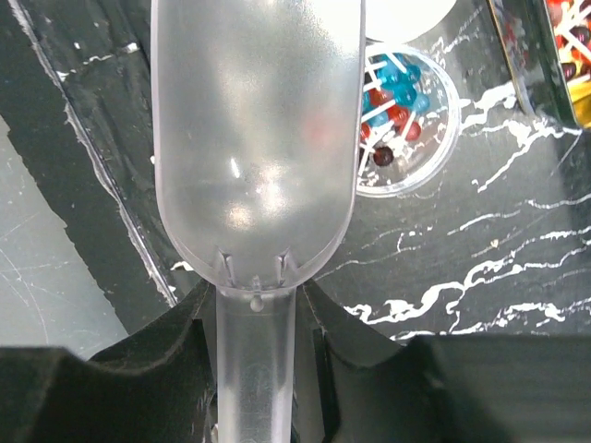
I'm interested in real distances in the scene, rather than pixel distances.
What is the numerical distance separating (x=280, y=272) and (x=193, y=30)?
7.0cm

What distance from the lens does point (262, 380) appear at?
0.11m

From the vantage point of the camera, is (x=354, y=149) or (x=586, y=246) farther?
(x=586, y=246)

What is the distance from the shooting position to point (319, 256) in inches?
4.79

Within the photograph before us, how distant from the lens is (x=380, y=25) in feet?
0.82

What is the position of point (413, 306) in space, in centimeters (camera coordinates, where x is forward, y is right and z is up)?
(34.9, 10.0, -7.3)

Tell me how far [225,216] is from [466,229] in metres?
0.26

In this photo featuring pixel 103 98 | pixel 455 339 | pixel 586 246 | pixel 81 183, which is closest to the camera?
pixel 455 339

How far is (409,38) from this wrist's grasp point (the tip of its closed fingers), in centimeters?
18.9

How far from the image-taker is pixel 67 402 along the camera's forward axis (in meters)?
0.03

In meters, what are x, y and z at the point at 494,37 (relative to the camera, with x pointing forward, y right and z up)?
(0.264, 0.126, 0.117)

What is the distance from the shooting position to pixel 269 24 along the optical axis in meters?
0.10

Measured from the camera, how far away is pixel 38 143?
279 millimetres

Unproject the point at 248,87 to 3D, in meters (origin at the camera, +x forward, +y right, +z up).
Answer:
(0.106, -0.012, 0.036)

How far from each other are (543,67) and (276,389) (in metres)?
0.23

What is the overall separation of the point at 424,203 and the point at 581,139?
0.367 ft

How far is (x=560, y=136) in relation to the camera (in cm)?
29.2

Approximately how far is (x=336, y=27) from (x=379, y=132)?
0.17m

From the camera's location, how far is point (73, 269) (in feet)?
1.06

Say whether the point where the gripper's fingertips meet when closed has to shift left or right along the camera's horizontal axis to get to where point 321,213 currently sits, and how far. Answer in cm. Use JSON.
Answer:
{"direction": "right", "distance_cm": 2.2}

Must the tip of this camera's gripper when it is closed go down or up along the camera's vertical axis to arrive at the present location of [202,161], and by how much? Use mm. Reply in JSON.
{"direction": "up", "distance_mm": 37}

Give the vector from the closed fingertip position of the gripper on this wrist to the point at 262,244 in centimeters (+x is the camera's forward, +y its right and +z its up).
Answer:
(-3.4, 0.5, 1.4)

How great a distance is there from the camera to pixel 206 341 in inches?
3.45

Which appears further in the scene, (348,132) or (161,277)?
(161,277)

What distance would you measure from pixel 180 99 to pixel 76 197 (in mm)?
237

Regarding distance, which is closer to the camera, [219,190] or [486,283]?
[219,190]

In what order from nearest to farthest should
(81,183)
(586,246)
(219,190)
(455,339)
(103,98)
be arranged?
1. (455,339)
2. (219,190)
3. (103,98)
4. (81,183)
5. (586,246)
